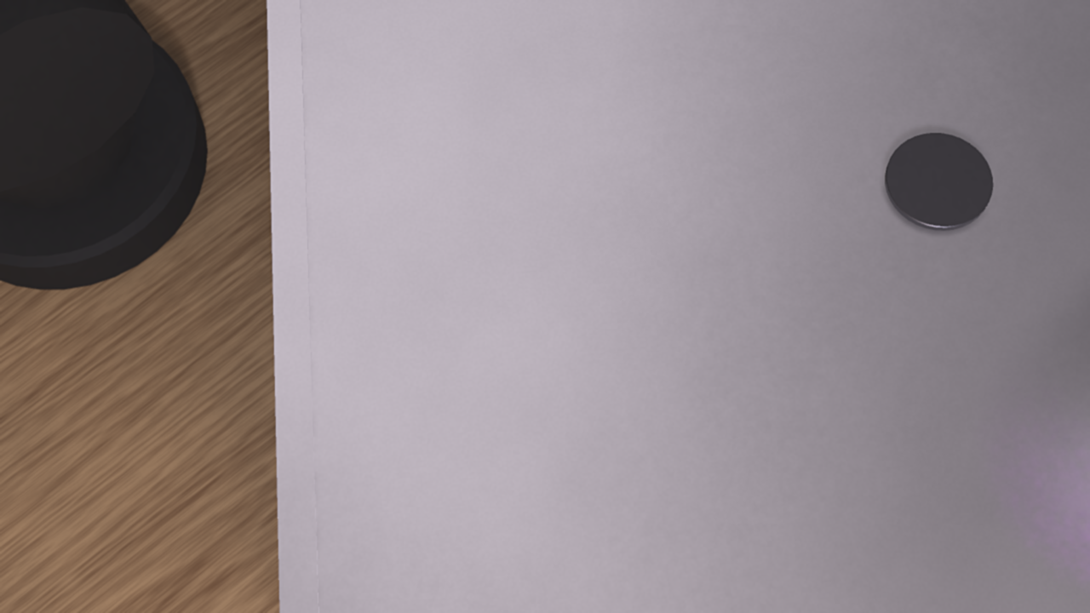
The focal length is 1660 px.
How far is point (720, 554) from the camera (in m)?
0.36
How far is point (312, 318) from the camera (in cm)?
38.2
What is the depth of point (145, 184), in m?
0.80
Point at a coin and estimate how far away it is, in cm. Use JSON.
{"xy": [938, 181], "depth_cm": 39.0}
